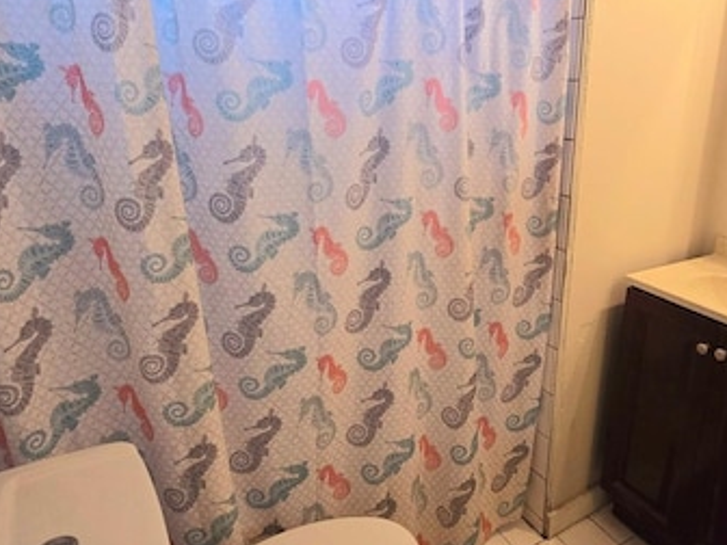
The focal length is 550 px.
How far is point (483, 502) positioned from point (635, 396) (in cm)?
57

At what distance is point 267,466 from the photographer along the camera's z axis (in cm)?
140

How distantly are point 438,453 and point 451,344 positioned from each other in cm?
34

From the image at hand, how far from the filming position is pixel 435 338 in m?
1.47

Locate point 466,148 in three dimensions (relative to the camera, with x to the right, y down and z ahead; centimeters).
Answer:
(26, -31, 131)

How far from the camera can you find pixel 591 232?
1.52 metres

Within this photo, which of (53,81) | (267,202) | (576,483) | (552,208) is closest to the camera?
(53,81)

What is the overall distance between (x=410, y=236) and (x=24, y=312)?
75cm

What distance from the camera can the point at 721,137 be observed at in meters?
1.61

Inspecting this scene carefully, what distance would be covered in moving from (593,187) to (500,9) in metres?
0.56

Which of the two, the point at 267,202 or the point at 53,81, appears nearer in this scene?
the point at 53,81

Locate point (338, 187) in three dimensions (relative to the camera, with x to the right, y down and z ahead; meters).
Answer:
(-0.04, -0.20, 1.25)

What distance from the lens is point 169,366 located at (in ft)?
3.88

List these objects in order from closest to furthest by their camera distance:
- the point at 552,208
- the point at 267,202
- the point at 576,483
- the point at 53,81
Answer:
the point at 53,81, the point at 267,202, the point at 552,208, the point at 576,483

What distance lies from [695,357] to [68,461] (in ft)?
4.69

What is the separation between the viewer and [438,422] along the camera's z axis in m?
1.56

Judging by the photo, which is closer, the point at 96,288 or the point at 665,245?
the point at 96,288

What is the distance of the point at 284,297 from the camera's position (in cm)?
128

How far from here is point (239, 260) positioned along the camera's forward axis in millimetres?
1227

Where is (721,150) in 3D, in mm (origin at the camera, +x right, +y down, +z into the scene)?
(1205, -411, 1621)

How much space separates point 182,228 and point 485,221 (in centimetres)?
73

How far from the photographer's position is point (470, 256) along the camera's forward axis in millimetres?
1412

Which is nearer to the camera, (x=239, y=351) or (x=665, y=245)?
(x=239, y=351)
